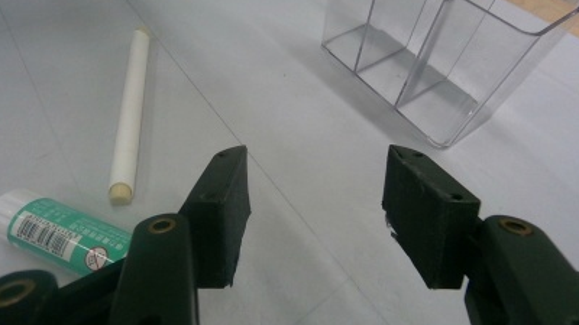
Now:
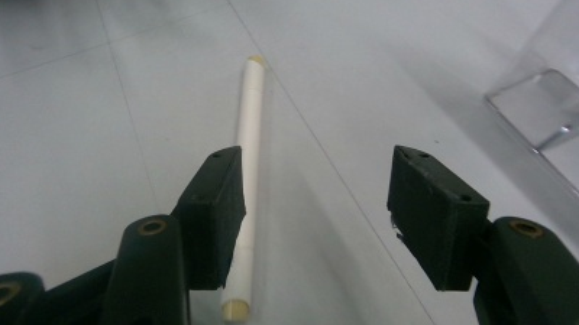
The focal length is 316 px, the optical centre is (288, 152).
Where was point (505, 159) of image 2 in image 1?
[334, 81]
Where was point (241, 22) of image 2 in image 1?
[131, 8]
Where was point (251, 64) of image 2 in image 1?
[137, 34]
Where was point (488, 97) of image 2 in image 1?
[323, 44]
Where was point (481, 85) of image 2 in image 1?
[320, 37]
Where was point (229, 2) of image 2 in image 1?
out of view
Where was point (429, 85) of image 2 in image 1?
[281, 40]
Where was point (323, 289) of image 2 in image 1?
[195, 177]
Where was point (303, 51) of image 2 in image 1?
[183, 24]
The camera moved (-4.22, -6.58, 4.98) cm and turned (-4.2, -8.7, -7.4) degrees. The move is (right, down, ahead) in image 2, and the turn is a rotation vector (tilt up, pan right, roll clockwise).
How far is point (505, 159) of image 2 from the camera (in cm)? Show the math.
Match in image 1: (334, 81)
Lens distortion: small
Corrected for the turn = (334, 81) rotated by (4.2, 8.7, 7.4) degrees = (397, 63)
Parallax in x = 397 − 505 = -108 px
Pixels from centre = 397 − 288 = 109 px
Depth = (focal length × move right − pixels from centre × move ahead) ÷ parallax = (316 × (-4.22) − 109 × 4.98) ÷ (-108) = (-1333.52 − 542.82) ÷ (-108) = -1876.34 ÷ (-108) = 17.4 cm
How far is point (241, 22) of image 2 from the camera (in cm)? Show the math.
Match in image 1: (131, 8)
Lens distortion: small
Corrected for the turn = (131, 8) rotated by (4.2, 8.7, 7.4) degrees = (203, -28)
Parallax in y = -28 − 22 = -50 px
Pixels from centre = -28 − 152 = -180 px
Depth = (focal length × move down − pixels from centre × move ahead) ÷ parallax = (316 × (-6.58) − (-180) × 4.98) ÷ (-50) = (-2079.28 − (-896.4)) ÷ (-50) = -1182.88 ÷ (-50) = 23.7 cm
